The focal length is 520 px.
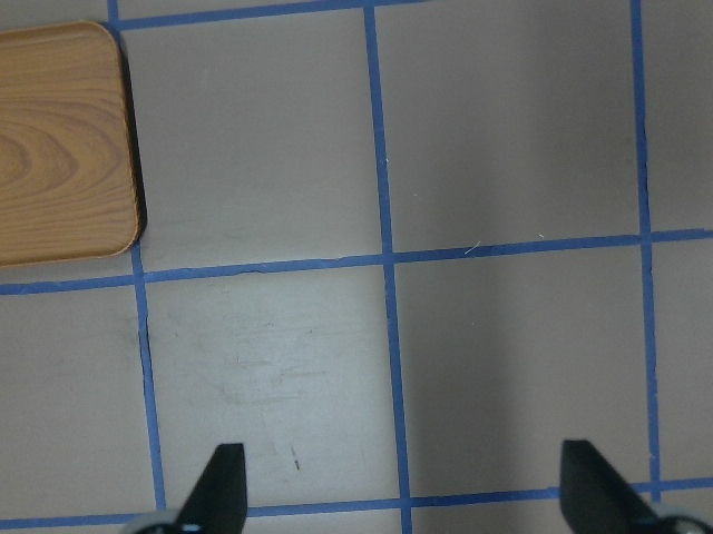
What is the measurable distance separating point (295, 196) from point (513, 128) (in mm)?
213

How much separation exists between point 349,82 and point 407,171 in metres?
0.099

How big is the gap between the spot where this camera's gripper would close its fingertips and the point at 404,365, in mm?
338

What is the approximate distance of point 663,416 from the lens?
1.606 ft

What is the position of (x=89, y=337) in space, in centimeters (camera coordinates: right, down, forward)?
(-26.5, 7.0, 50.3)

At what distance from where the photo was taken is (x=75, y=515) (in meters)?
0.513

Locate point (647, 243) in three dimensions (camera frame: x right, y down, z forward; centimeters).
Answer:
(26.8, -2.2, 48.1)

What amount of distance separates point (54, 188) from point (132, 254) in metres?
0.097

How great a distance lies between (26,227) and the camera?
0.496 m

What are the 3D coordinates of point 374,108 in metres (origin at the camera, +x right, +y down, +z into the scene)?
(0.013, -0.148, 0.482)

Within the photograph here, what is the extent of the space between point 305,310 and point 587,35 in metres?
0.366

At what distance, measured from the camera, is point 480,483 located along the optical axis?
1.637ft

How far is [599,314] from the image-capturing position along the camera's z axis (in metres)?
0.486

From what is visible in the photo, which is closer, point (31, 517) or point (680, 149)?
point (680, 149)

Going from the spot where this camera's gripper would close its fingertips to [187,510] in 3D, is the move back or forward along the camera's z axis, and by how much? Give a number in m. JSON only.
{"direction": "back", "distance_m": 0.049}

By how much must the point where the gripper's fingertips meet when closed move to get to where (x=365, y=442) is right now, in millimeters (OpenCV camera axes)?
(-7, 113, 340)

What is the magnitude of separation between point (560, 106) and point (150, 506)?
0.554 meters

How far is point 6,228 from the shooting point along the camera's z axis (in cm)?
49.7

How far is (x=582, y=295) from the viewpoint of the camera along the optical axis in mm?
486

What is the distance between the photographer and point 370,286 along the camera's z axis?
1.613 feet

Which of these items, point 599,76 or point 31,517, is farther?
point 31,517

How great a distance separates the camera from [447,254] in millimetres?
488

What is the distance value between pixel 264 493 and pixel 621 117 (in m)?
0.494

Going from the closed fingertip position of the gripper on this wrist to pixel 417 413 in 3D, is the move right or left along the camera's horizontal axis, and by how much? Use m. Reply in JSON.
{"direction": "right", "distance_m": 0.042}
